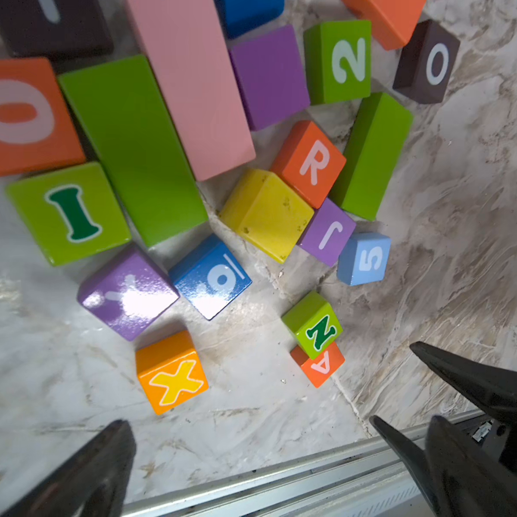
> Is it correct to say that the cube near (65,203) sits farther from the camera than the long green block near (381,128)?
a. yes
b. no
b
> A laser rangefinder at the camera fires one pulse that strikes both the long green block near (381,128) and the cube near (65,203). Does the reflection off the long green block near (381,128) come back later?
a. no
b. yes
b
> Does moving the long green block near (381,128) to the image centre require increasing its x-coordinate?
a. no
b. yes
a
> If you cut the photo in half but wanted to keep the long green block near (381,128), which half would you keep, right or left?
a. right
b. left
a
